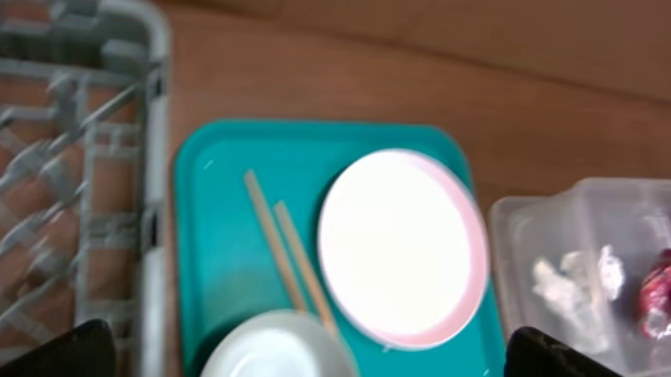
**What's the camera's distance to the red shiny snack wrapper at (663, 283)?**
The distance from the camera to the red shiny snack wrapper at (663, 283) is 53.6 cm.

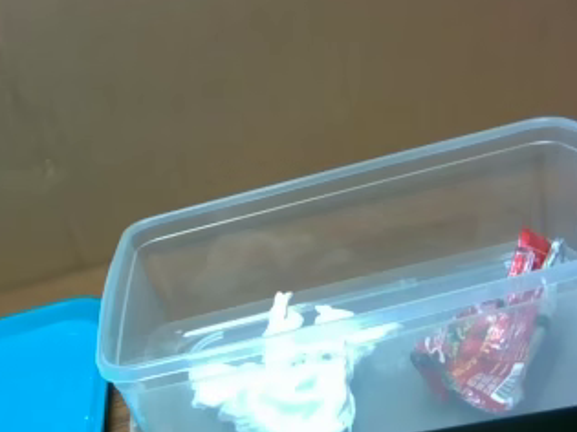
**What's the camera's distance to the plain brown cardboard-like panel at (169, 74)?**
The distance from the camera to the plain brown cardboard-like panel at (169, 74) is 56.2 cm.

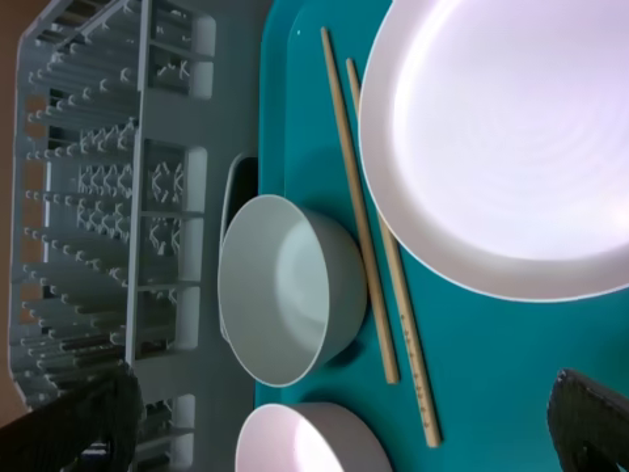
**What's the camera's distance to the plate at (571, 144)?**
The distance from the camera to the plate at (571, 144) is 18.1 cm.

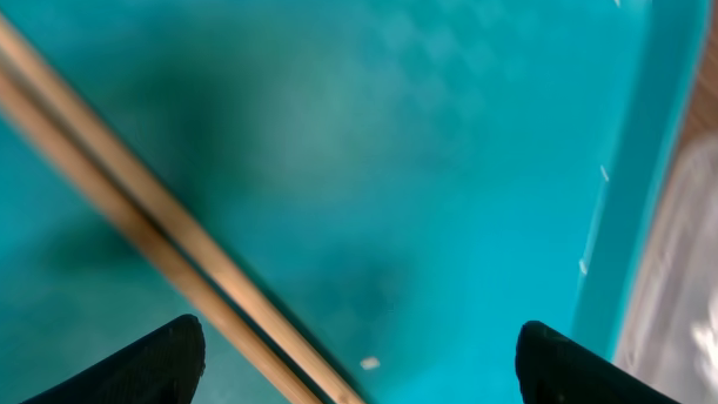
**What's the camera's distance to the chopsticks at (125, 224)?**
The distance from the camera to the chopsticks at (125, 224) is 11.6 cm.

